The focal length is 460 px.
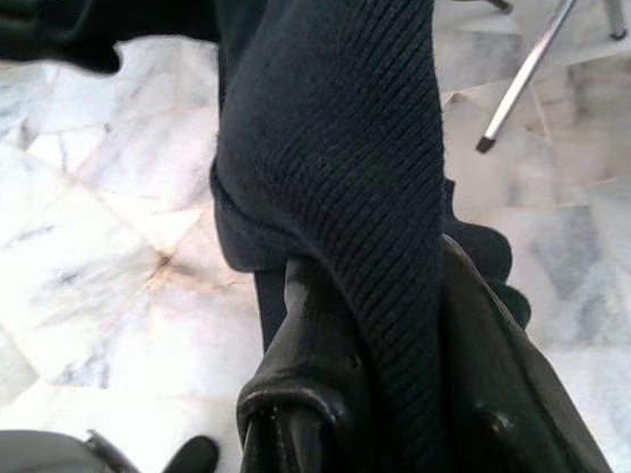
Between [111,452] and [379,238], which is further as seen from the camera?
[111,452]

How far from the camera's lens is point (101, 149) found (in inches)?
45.19

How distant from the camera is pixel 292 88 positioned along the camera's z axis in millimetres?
65

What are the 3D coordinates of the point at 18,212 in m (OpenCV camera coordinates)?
(-0.706, -0.058, 1.099)

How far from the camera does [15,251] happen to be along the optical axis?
1040mm

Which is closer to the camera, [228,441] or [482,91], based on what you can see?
[228,441]

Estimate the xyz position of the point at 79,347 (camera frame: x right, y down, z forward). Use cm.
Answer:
(-45.3, 21.4, 89.3)

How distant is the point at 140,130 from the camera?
1.154 metres

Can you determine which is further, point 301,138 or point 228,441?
point 228,441

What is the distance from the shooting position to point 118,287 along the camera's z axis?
94.3 cm

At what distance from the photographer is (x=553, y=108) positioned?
3.145 feet

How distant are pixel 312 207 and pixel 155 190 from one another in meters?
1.059

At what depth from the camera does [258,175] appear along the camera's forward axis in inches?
2.71

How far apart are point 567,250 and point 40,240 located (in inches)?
43.40

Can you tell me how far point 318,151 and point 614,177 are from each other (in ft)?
3.259

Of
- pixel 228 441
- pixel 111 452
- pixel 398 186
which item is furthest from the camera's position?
pixel 228 441

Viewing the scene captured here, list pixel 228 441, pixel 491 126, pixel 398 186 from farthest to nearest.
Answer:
pixel 491 126
pixel 228 441
pixel 398 186

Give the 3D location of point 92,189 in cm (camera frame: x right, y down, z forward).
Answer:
(-52.8, -11.2, 108.8)

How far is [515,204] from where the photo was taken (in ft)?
2.862

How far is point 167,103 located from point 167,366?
0.683 metres

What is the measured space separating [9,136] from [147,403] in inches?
34.80

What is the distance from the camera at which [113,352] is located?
87.6cm

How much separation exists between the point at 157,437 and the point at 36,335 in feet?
1.154
